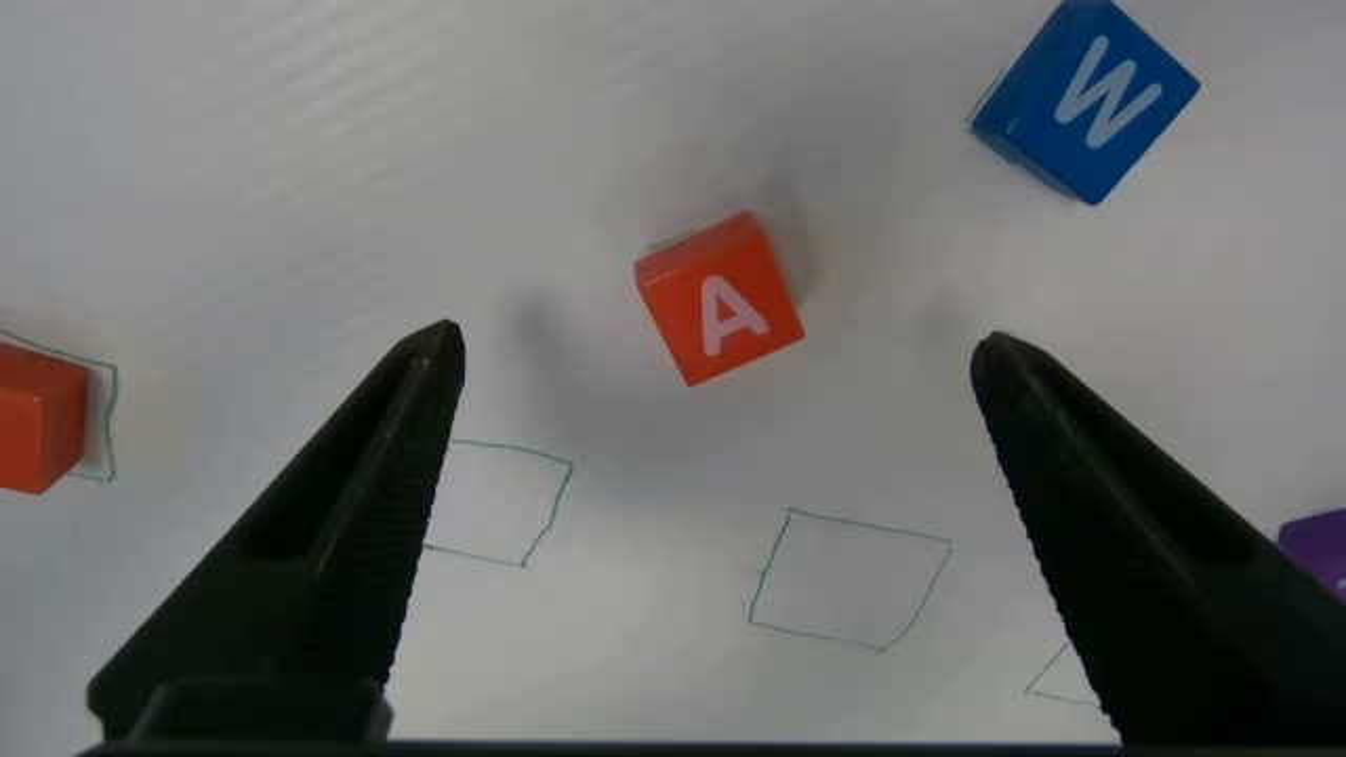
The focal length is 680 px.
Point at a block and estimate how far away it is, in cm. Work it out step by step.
Position in the image: (1096, 91)
Edge pixels: (1025, 52), (1141, 152)
Size in pixels = √((1141 - 1025)² + (152 - 52)²) = 153 px
Actual size ≈ 3.2 cm
Depth = focal length × actual size / size in pixels = 680 × 3.2 / 153 = 14.2 cm
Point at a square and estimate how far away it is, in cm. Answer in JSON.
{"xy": [852, 570], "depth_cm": 21.3}
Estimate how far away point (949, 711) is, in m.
0.253
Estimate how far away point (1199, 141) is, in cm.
15.7
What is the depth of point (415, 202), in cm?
14.9
